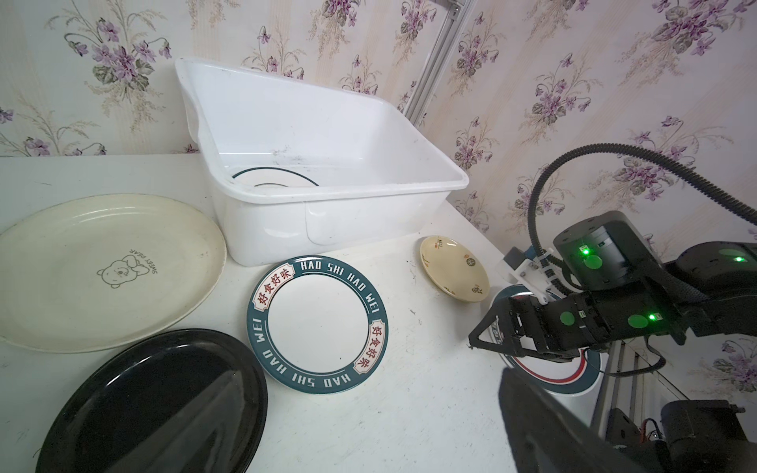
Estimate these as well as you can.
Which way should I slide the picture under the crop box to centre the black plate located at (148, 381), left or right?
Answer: right
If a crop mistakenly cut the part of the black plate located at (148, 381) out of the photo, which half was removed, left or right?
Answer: left
